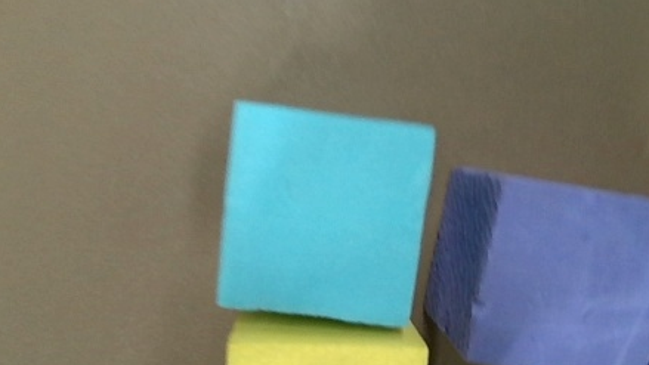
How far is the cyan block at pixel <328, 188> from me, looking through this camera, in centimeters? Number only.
16.5
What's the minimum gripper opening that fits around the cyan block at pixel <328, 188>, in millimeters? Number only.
57
